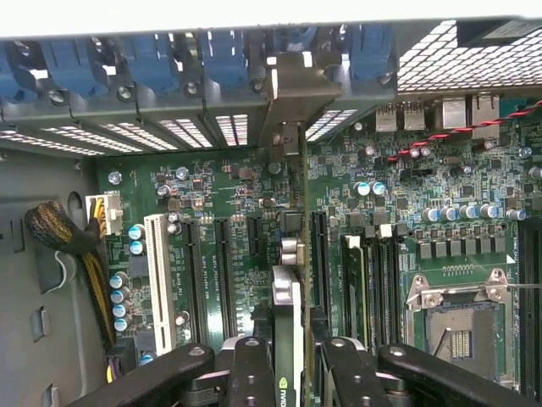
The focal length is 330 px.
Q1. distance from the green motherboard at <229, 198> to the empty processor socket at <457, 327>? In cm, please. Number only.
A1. 17.9

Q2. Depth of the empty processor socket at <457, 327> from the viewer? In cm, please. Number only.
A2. 22.7

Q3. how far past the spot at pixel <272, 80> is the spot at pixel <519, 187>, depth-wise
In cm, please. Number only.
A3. 12.4

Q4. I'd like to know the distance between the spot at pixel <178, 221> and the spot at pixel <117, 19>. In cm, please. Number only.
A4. 15.8

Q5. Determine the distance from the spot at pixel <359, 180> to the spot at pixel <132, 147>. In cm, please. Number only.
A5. 13.9

